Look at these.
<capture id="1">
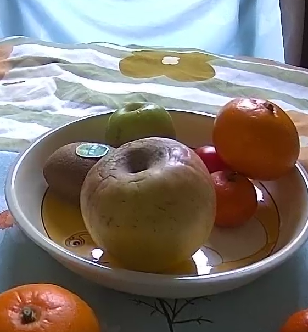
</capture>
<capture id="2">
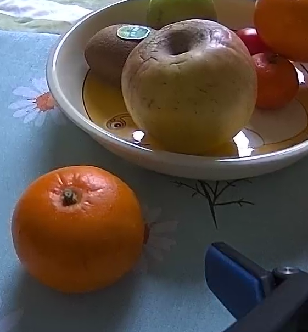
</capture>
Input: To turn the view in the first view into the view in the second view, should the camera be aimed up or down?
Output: down
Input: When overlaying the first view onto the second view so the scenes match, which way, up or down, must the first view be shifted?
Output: up
